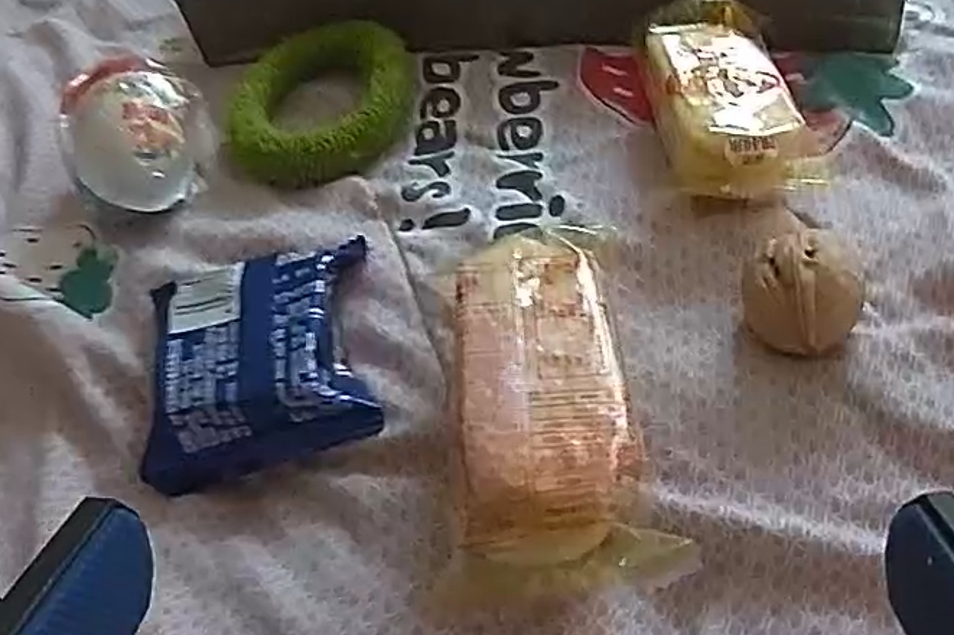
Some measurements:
Q1. open gripper how much for the walnut (meters)?
A1. 0.033 meters

Q2. From this vantage point, how far off is the shallow dark box (meters)?
A2. 0.342 meters

Q3. Could you work out the distance between the blue snack packet located at (256, 361) and the orange wafer pack located at (541, 394) (meters)?
A3. 0.084 meters

Q4. Hey, which is nearer the camera, the orange wafer pack located at (541, 394) or the yellow wafer pack located at (725, 98)?
A4. The orange wafer pack

